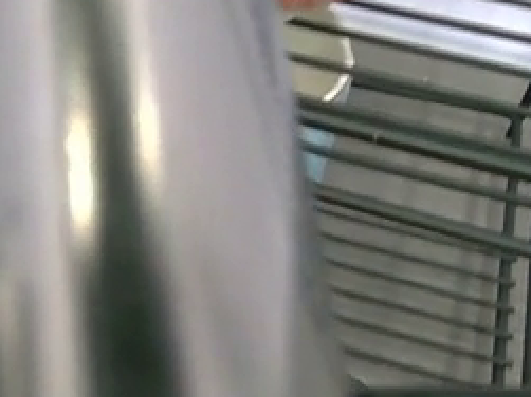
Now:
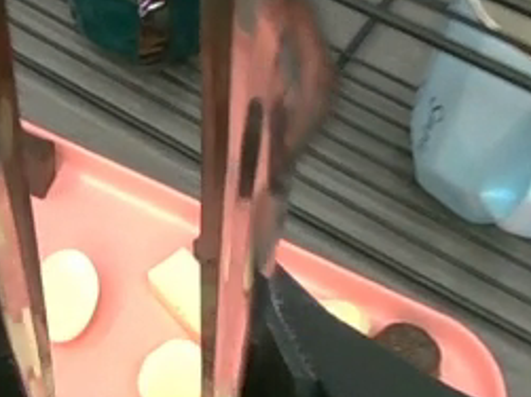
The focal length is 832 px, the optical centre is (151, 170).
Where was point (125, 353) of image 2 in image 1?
out of view
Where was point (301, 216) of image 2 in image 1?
hidden
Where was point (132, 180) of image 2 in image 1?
out of view
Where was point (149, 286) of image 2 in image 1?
out of view
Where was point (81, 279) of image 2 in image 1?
out of view
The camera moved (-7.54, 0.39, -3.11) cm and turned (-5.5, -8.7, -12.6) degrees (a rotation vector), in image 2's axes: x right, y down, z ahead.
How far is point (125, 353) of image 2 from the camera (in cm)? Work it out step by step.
Same point in image 1: out of view, so can't triangulate
Depth ~ 34.2 cm
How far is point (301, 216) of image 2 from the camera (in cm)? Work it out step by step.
Same point in image 1: hidden, so can't triangulate
Depth ~ 38.0 cm
